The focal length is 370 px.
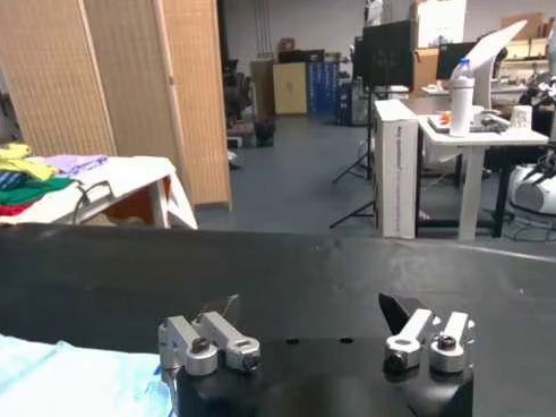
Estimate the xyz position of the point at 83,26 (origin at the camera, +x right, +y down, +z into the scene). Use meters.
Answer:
(-1.125, -1.050, 2.202)

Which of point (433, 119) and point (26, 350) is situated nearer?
point (26, 350)

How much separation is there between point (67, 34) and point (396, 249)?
7.800 ft

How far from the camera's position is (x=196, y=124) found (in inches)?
101.99

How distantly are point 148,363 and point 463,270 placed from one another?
0.421m

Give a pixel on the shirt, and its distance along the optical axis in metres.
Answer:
(32, 379), 0.377 metres

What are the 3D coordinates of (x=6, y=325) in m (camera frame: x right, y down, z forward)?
(-0.349, 0.151, 0.487)

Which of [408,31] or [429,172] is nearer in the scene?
[408,31]

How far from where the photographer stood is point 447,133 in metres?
1.340

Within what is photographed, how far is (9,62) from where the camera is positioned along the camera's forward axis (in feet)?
7.010

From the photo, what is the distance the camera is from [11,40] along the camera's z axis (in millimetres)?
2107

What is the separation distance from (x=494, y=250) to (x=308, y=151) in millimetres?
4209

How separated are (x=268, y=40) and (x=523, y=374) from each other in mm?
7487

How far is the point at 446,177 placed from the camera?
3.353 metres

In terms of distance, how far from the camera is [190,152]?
263.8cm

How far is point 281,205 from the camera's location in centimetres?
303.3

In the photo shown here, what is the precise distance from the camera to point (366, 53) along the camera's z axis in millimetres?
2083

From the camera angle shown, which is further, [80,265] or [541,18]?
[541,18]
